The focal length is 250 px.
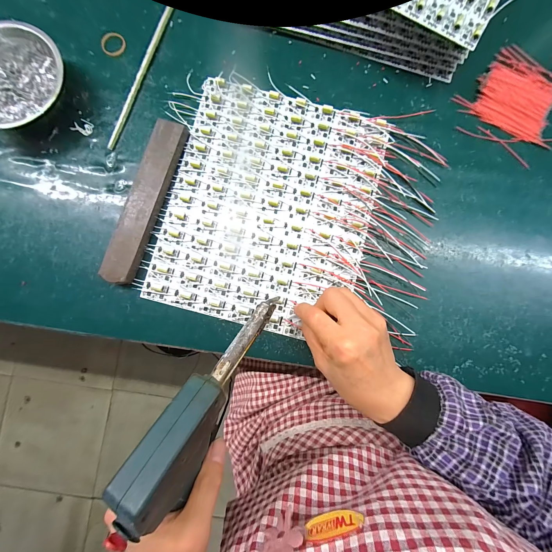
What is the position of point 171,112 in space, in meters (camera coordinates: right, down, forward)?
(-0.130, -0.203, 0.310)

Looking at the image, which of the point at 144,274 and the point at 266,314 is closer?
the point at 266,314

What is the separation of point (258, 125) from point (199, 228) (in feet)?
0.495

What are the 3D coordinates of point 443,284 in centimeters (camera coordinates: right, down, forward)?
(20.3, 1.0, 30.1)

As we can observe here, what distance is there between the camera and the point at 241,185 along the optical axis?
1.007ft

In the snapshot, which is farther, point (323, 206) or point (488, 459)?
point (323, 206)

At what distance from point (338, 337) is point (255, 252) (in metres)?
0.143

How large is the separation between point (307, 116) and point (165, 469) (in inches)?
14.81

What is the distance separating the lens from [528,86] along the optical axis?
32.1cm

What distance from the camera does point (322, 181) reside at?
30.9 cm

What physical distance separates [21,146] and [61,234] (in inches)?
4.89

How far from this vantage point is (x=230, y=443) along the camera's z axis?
1.262 ft

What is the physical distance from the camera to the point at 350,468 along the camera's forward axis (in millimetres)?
234

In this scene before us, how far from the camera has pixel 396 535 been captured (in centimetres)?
15.8

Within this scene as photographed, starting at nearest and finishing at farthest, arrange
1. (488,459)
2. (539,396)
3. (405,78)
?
(488,459), (539,396), (405,78)

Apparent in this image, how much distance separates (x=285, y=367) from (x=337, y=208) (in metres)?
0.234

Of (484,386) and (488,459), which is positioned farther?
(484,386)

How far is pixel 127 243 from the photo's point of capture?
0.918ft

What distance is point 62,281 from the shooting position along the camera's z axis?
294 millimetres

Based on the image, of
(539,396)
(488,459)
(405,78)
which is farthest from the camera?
(405,78)

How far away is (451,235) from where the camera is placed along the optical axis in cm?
30.8

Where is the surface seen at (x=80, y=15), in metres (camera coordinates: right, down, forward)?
(-0.254, -0.338, 0.323)

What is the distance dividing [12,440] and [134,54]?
4.927 ft
